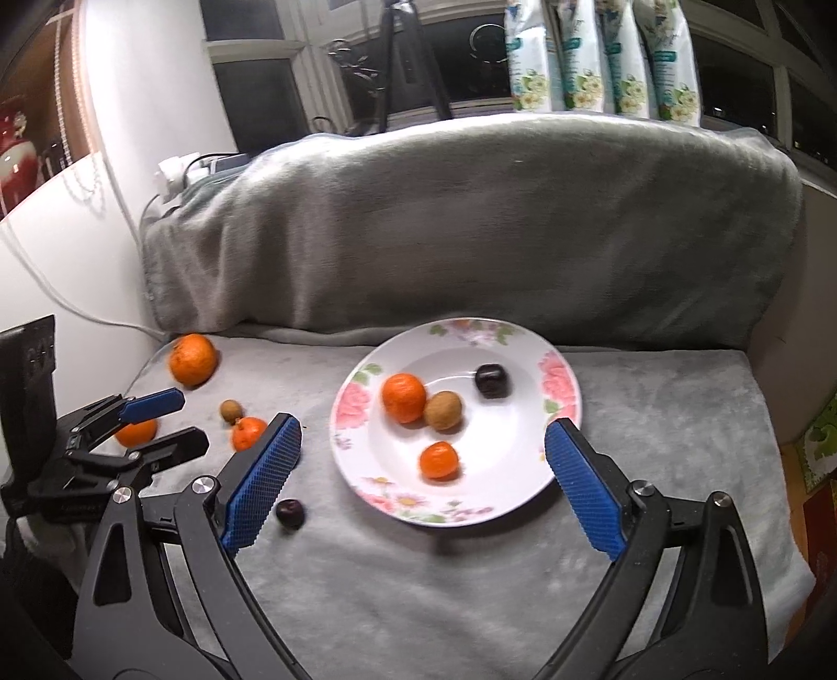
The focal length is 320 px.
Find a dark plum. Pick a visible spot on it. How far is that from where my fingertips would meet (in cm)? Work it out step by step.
Where the fingertips would meet: pixel (423, 419), depth ≈ 12.9 cm
Dark plum: pixel (490, 381), depth ≈ 23.7 cm
Forward = object depth − fingertip depth = 23.7 − 12.9 = 10.8 cm
Right of the fingertips ≈ 5.2 cm
Down from the fingertips ≈ 0.1 cm
Straight-line distance = √(forward² + right² + down²) = √(10.8² + 5.2² + 0.1²) = 12.0 cm
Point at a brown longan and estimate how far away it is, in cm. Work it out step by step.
Position in the image: (442, 411)
Opposite edges: (423, 411), (463, 411)
Apparent size = 463 − 423 = 40 px
Real size ≈ 2.8 cm
Distance = focal length × real size / apparent size = 320 × 2.8 / 40 = 22.4 cm
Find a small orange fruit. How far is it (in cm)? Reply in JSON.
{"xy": [438, 461], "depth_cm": 19.5}
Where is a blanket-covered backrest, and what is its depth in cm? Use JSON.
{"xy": [471, 225], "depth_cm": 23.0}
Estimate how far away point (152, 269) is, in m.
0.377
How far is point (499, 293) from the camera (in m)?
0.266
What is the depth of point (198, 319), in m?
0.423
